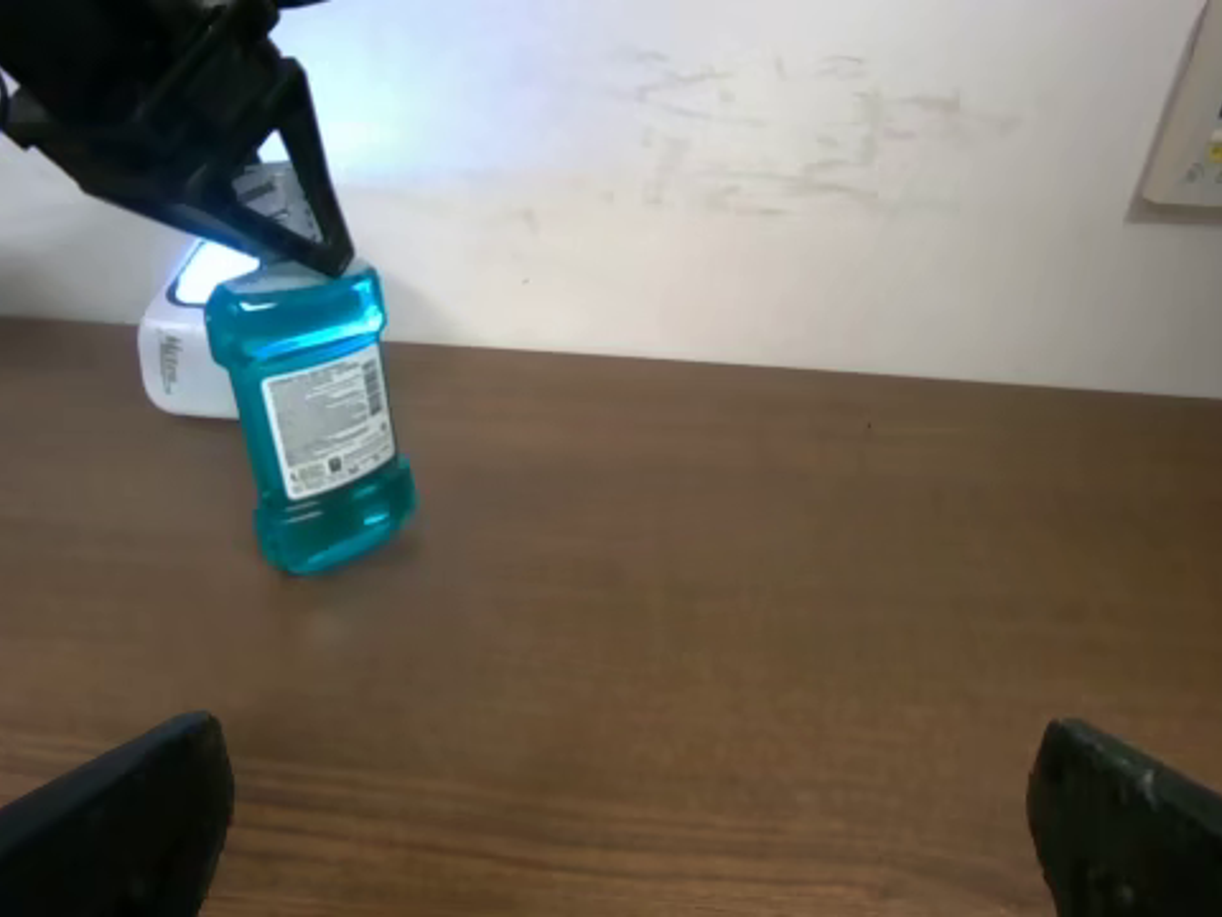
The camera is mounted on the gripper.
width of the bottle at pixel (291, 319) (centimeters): 6
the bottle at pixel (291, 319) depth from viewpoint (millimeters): 318
